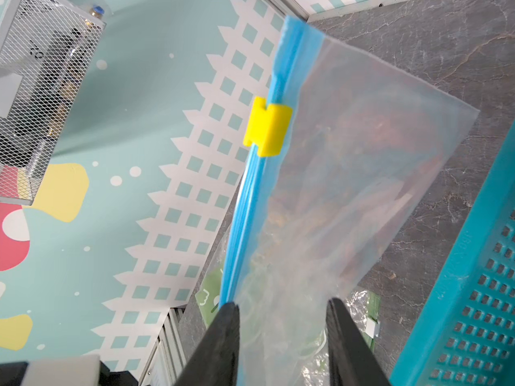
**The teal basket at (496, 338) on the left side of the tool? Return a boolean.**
False

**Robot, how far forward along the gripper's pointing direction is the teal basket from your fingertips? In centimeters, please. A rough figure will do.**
6

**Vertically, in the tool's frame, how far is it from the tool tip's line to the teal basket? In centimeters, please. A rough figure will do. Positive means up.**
-10

